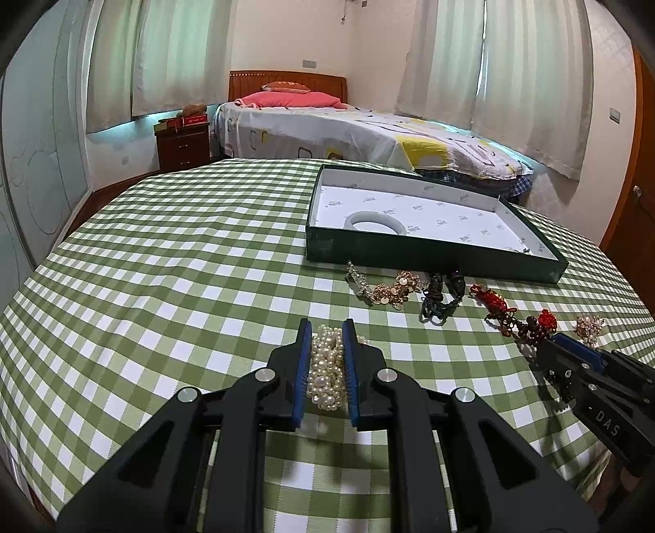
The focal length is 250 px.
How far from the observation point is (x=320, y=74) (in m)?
2.190

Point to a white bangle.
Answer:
(376, 219)

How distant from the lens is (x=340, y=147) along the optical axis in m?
0.706

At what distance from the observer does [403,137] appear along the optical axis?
0.567 m

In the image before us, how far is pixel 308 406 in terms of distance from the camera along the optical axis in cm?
12.2

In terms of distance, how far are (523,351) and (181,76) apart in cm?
255.7

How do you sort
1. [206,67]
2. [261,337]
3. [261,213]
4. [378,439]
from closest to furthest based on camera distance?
[378,439]
[261,337]
[261,213]
[206,67]

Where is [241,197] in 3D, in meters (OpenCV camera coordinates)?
(-0.121, -0.096, 0.334)

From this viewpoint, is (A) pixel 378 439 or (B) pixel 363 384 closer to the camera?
(B) pixel 363 384

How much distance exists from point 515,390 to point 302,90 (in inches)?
95.07

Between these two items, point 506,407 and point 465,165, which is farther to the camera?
point 465,165

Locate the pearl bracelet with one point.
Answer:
(327,368)

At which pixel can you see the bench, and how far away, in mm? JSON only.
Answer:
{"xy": [172, 263], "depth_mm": 207}

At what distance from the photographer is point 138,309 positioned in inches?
6.15

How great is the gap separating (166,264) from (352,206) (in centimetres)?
23.7

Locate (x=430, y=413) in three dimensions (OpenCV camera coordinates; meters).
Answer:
(0.032, 0.046, 0.064)

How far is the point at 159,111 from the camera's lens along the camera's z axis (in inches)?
59.30

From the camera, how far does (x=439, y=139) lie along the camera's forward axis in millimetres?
867

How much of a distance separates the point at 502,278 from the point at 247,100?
87.88 inches

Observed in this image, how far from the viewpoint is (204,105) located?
1.616 meters

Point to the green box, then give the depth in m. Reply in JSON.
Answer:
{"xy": [414, 254], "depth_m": 0.216}
